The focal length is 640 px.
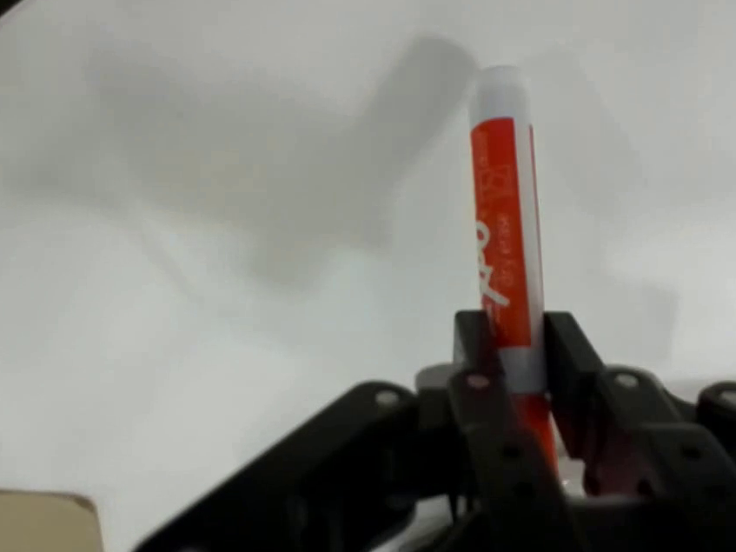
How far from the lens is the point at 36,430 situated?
26.3cm

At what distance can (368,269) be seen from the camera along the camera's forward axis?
22.8 centimetres

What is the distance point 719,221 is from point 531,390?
0.358ft

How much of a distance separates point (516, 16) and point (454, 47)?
20 millimetres

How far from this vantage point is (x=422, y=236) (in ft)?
0.727

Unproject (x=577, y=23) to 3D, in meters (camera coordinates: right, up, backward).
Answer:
(0.064, 0.077, -0.193)

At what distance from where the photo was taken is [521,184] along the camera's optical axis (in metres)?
0.165

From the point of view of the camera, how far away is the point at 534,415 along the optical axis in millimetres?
151

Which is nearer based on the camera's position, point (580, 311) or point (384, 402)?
point (384, 402)

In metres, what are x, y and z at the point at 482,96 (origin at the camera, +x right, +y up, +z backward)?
(0.031, 0.049, -0.173)

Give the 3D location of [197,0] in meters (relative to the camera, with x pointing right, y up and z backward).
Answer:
(-0.052, 0.085, -0.200)

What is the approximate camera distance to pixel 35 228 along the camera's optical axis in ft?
0.761

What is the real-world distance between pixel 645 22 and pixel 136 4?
15.6 cm

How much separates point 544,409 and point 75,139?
0.174 m

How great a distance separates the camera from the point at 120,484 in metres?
0.269

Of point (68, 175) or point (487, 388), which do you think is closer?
point (487, 388)

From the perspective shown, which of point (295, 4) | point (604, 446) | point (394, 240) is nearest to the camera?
point (604, 446)

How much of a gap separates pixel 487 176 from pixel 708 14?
0.091 m

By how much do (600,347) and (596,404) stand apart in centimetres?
11.7

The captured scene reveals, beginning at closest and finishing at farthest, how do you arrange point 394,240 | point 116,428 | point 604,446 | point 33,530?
point 604,446 < point 394,240 < point 116,428 < point 33,530

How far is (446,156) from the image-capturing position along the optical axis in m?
0.211

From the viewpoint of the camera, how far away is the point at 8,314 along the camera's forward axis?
0.245 m

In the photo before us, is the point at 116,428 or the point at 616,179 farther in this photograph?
the point at 116,428
